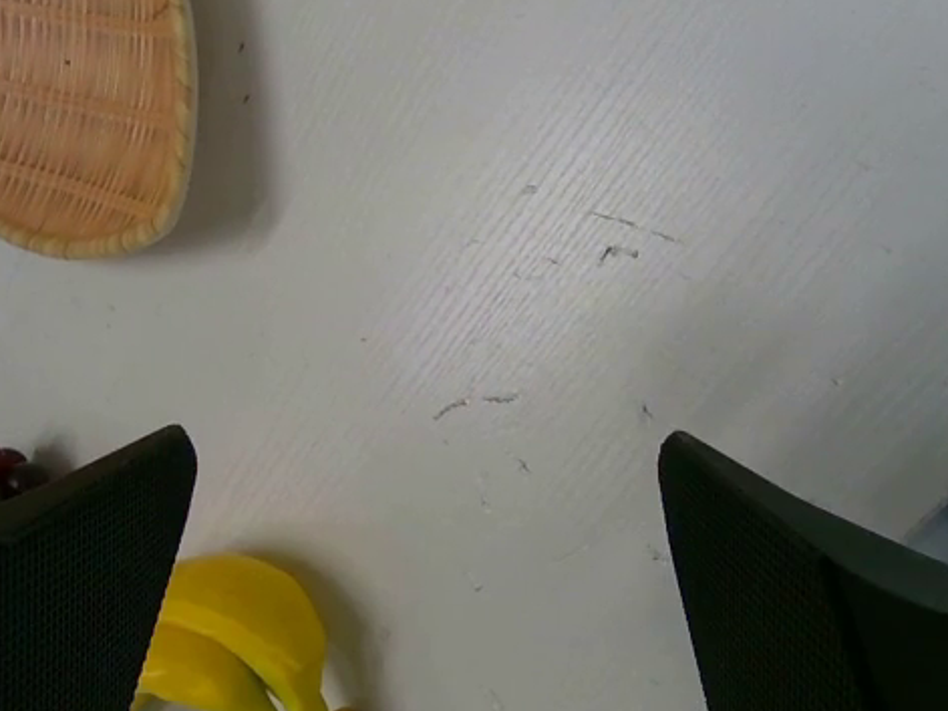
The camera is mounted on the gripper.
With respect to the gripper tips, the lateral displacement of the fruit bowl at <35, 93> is 199 mm left.
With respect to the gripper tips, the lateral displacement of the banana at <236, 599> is 79 mm left.
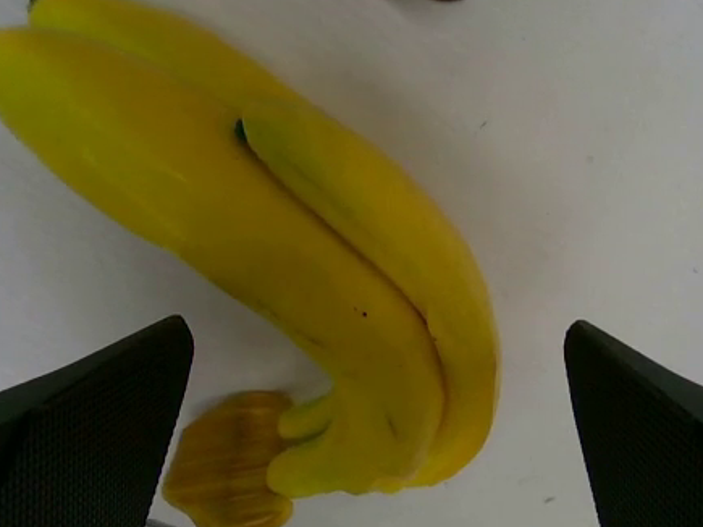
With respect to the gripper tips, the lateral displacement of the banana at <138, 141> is 47 mm left.
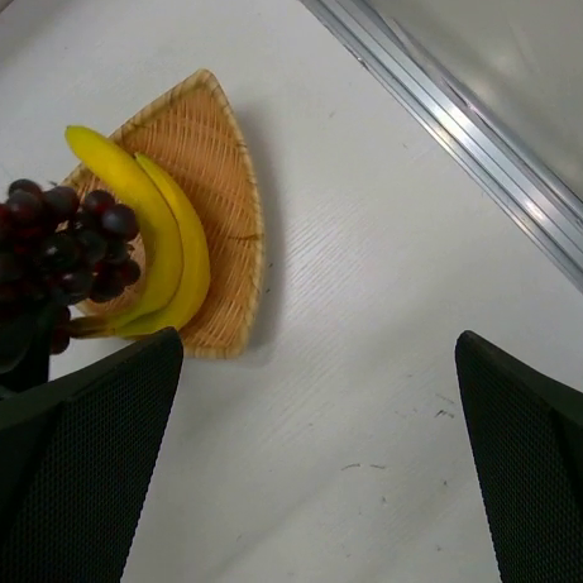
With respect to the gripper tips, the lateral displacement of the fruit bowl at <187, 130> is 120 mm left.
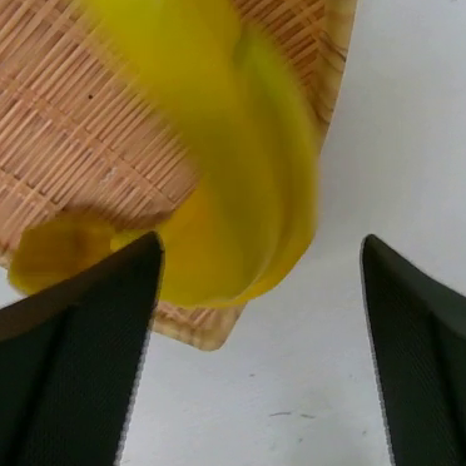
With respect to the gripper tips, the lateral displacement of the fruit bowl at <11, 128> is 116 mm left.
